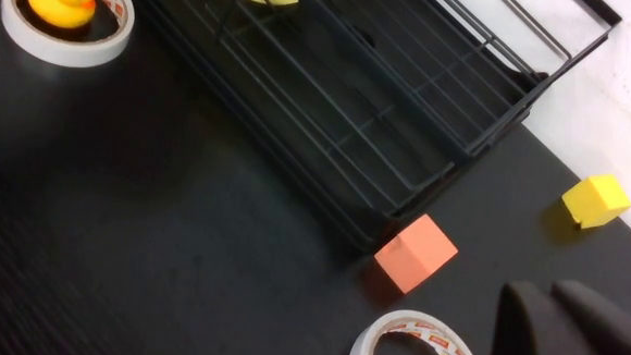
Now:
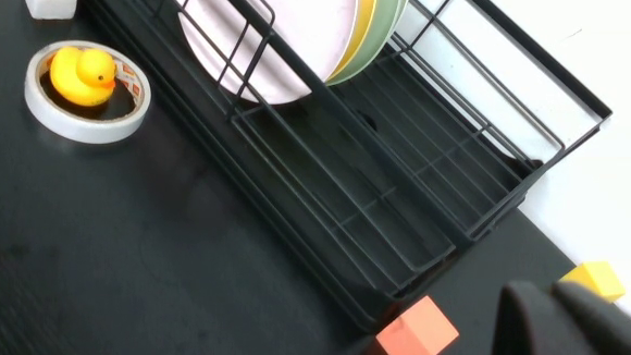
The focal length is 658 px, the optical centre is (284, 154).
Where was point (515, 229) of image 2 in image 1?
[517, 144]
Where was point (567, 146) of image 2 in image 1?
[573, 56]
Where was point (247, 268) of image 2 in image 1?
[241, 191]
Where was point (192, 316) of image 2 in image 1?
[185, 240]
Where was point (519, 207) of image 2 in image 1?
[523, 122]
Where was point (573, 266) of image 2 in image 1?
[578, 180]
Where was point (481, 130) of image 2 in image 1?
[485, 43]
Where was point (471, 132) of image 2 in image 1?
[474, 46]
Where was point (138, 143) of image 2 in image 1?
[124, 66]
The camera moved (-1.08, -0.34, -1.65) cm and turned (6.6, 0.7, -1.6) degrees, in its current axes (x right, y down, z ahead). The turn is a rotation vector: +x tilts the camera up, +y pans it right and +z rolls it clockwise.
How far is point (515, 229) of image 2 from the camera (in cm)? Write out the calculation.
Same point in image 1: (517, 144)
Lens distortion: small
With the camera's turn undone = (517, 144) rotated by (-6.6, -0.7, 1.6) degrees = (508, 226)
Parallax in x = 508 - 515 = -7 px, too small to triangulate
Depth ≈ 67.6 cm
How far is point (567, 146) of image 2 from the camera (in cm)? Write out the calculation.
Same point in image 1: (573, 56)
Lens distortion: small
With the camera's turn undone = (573, 56) rotated by (-6.6, -0.7, 1.6) degrees = (562, 141)
Parallax in x = 562 - 567 = -5 px, too small to triangulate
Depth ≈ 67.7 cm
